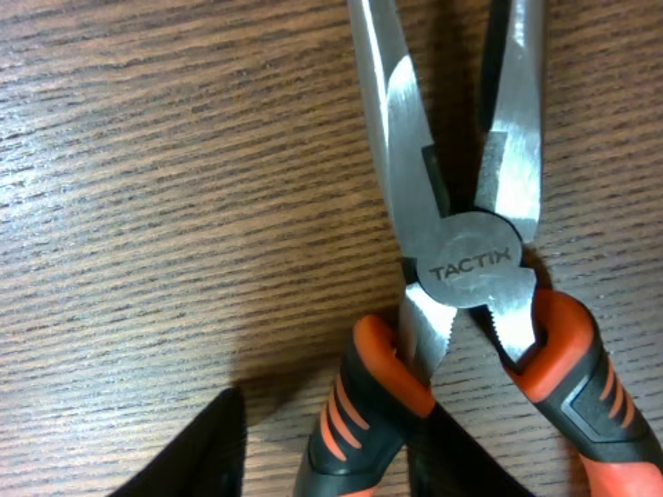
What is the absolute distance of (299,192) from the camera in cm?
8.0

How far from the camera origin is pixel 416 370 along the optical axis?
7.9 centimetres

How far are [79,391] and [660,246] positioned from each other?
0.122 m

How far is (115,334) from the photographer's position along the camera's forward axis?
0.091 meters

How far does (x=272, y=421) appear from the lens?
0.100 meters

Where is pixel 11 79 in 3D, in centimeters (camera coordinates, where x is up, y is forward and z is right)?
(2.8, 7.3, -5.3)

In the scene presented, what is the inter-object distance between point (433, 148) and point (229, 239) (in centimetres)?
4.0

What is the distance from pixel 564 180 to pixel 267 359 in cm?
6.7

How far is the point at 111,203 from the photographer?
0.081 meters

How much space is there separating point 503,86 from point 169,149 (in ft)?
0.180

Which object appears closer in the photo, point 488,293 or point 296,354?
point 488,293

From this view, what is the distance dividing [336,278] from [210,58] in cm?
4.4

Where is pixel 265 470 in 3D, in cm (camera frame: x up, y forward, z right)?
(-5.2, 10.5, -1.5)

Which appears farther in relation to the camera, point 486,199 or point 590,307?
point 590,307

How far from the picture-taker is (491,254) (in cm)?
7.0

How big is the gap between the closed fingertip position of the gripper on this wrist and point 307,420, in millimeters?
7

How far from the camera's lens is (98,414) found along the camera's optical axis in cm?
9.9

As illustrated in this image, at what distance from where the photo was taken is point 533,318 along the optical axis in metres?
0.077

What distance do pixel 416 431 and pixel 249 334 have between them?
3.7 cm

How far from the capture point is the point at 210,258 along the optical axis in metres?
0.085

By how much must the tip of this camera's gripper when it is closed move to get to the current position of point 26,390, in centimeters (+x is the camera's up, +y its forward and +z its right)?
(0.3, 0.2, -6.5)

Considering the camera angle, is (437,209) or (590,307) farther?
(590,307)

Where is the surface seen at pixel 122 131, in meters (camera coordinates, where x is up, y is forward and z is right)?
(0.020, 0.076, -0.036)

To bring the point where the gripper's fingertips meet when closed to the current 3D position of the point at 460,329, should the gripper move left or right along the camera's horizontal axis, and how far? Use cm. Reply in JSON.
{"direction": "right", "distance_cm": 2.8}
